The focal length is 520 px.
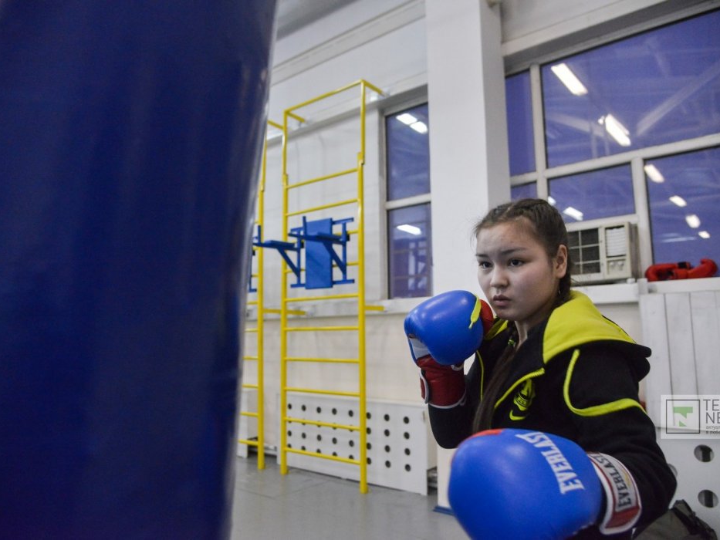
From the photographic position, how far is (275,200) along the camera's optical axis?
13.8ft

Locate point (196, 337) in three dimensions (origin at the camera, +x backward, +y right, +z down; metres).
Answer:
(-0.54, -0.17, 0.07)

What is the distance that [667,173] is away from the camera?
2.64m

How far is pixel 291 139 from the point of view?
163 inches

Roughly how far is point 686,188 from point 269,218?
2896 millimetres

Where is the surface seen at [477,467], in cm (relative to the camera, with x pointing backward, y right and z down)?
(-60, 14, 23)

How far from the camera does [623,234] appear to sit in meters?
2.57

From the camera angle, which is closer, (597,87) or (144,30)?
(144,30)

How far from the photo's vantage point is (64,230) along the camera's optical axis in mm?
470

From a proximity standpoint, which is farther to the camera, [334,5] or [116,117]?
[334,5]

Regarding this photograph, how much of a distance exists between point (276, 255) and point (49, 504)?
145 inches

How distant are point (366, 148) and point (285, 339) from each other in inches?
57.7

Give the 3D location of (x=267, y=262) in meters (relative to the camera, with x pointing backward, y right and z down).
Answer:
(-4.19, -0.75, -0.06)

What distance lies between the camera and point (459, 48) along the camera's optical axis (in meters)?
2.93

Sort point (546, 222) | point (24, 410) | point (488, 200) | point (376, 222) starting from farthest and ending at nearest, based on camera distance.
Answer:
point (376, 222)
point (488, 200)
point (546, 222)
point (24, 410)

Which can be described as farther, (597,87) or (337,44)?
(337,44)

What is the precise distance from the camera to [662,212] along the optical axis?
2.61m

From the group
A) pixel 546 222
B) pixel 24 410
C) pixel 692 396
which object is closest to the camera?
pixel 24 410

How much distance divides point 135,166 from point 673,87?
2.98m

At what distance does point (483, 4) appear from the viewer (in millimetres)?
2917

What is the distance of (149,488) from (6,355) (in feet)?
0.59

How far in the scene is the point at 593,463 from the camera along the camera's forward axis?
2.05 feet

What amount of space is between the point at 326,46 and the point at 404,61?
2.63ft
